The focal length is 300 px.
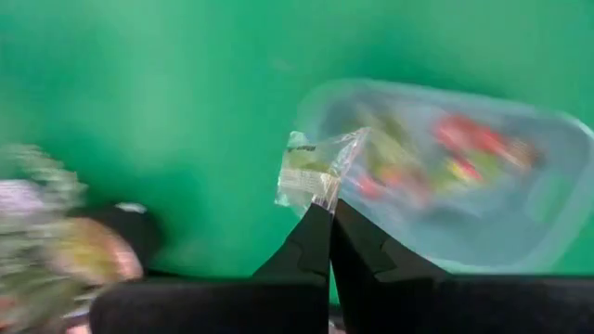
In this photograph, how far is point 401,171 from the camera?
0.724ft

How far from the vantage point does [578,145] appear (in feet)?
0.523

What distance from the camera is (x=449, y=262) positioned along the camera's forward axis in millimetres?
209

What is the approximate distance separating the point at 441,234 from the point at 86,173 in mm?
361

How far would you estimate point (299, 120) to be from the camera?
247 mm

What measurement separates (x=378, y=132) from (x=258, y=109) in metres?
0.099

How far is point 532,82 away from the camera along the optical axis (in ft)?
0.641

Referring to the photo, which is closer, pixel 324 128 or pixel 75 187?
pixel 324 128

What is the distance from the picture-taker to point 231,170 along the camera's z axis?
283 millimetres

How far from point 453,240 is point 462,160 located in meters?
0.059

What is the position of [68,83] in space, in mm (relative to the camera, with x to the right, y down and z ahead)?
(-224, -82, 293)

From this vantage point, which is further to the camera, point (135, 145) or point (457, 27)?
point (135, 145)

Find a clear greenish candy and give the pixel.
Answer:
(316, 167)

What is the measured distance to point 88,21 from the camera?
0.262 m

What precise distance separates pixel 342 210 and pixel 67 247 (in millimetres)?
295

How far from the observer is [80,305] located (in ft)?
0.921

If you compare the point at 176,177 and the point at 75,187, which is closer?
the point at 176,177

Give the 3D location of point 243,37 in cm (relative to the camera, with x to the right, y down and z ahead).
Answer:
(-4.0, -10.0, 23.3)

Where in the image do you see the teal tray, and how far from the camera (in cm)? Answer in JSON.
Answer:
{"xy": [548, 199], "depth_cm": 18.9}
